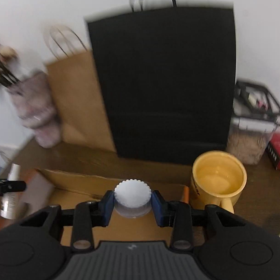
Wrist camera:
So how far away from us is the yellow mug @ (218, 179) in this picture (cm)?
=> 28.1
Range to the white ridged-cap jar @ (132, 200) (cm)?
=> 13.2
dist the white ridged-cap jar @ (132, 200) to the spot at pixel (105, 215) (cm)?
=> 4.3
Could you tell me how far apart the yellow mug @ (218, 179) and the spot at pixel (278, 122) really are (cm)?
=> 17.2
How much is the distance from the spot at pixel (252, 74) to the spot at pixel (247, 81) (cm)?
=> 4.3
